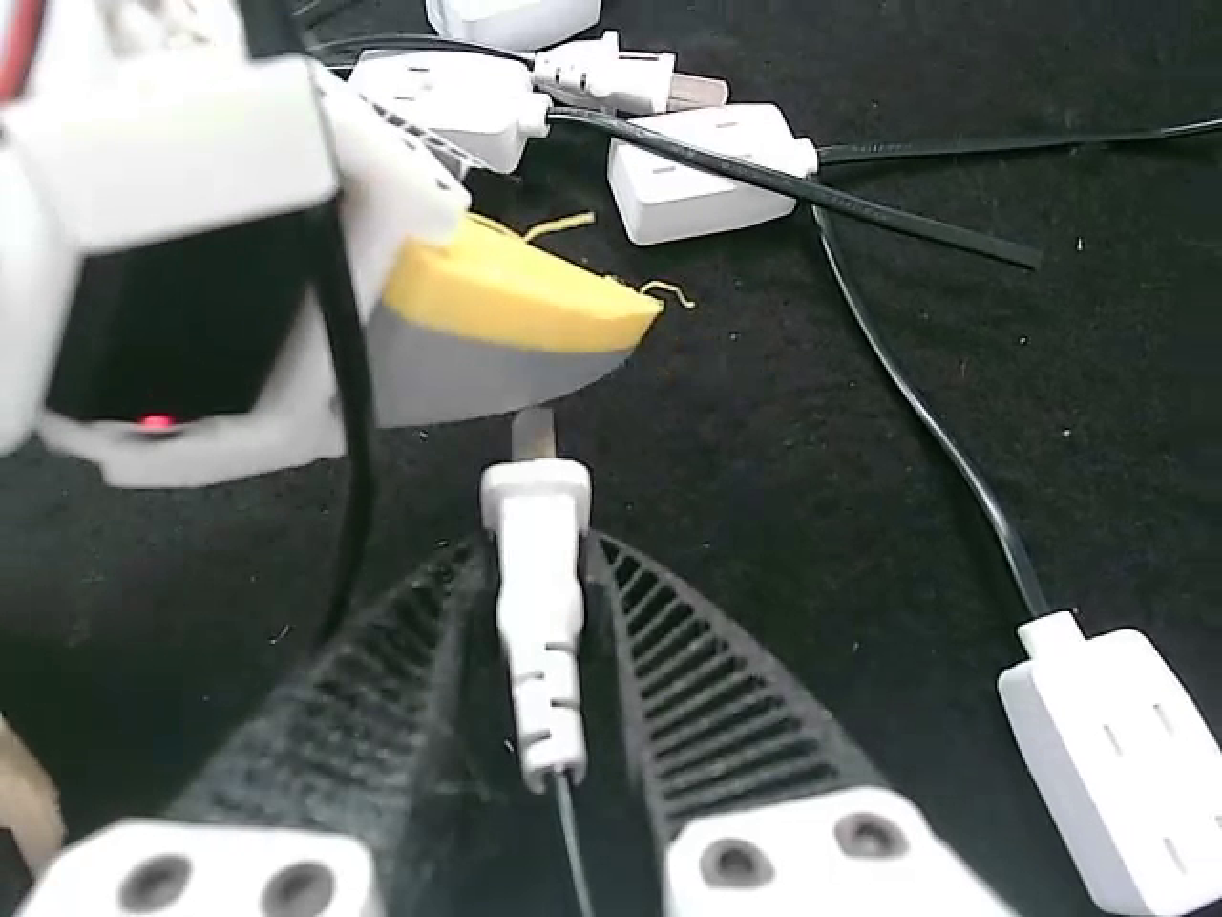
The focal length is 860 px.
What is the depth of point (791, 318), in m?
0.23
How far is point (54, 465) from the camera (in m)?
0.21
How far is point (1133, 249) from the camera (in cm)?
24.9
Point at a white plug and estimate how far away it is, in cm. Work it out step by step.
Position in the image: (1121, 755)
Edge pixels: (1045, 800), (1203, 722)
Apparent span = √((1203 - 1045)² + (800 - 722)²) = 176 px
Real span ≈ 3.3 cm
Distance = focal length × real span / apparent span = 860 × 3.3 / 176 = 16.1 cm
